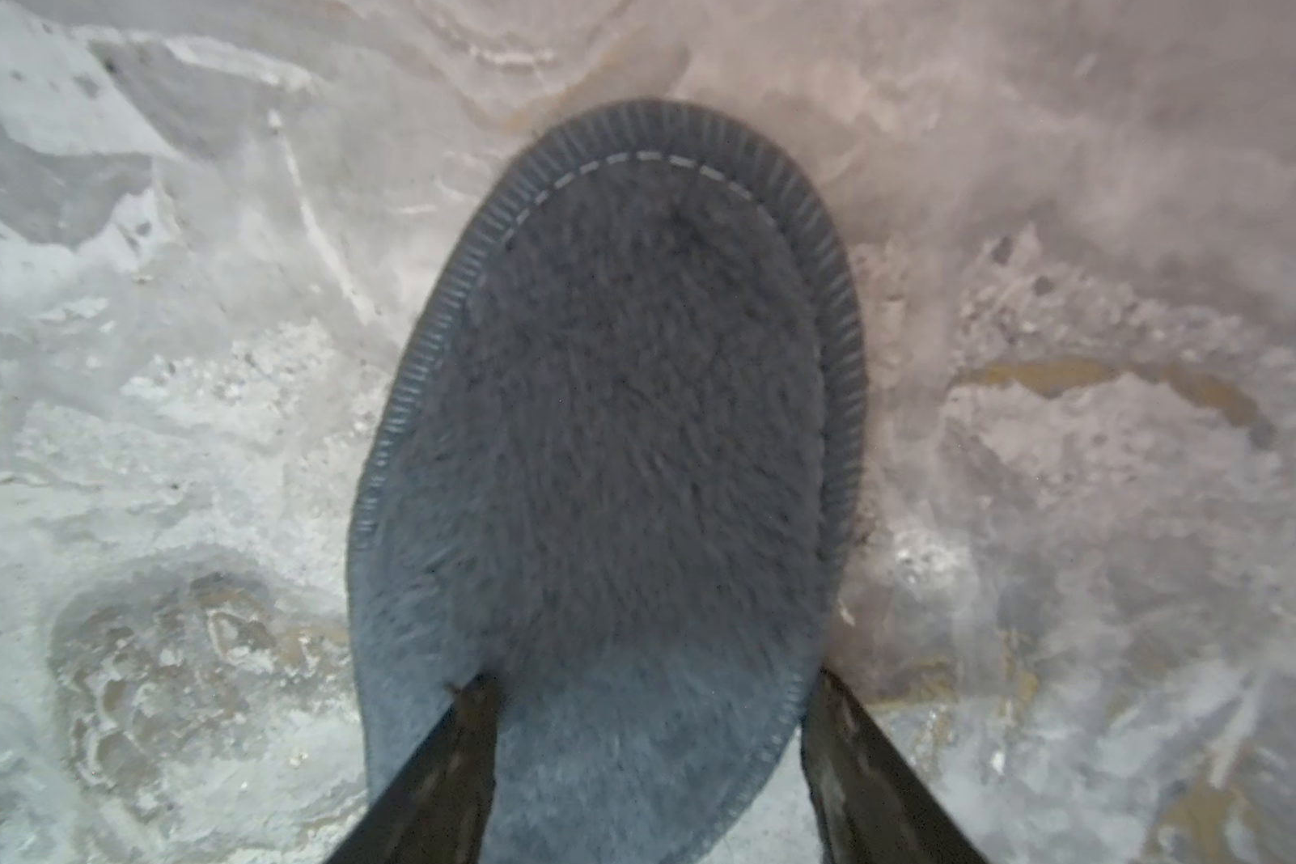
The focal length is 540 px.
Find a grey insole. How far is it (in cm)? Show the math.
Position in the image: (603, 510)
Opposite edges: (372, 451), (843, 549)
Apparent size = sqrt((843 - 372)^2 + (549 - 451)^2) = 481 px
True size ≈ 7.7 cm
Depth = focal length * true size / apparent size = 540 * 7.7 / 481 = 8.6 cm
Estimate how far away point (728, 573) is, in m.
0.083
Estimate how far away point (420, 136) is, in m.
0.080
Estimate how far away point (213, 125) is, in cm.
8.5
